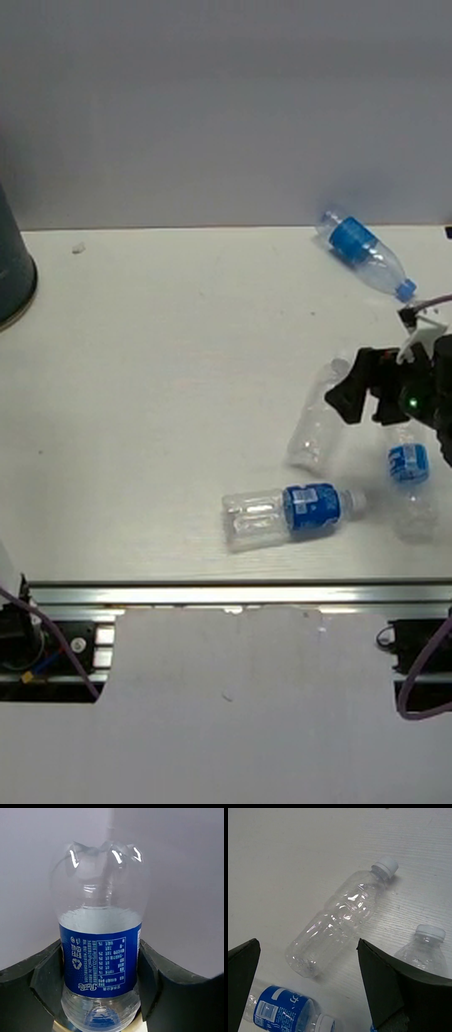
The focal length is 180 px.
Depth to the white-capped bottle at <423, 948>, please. approximately 22.7 cm
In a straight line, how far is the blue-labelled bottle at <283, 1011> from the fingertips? approximately 15.7 cm
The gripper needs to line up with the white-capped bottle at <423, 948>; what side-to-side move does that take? right 14.0 cm
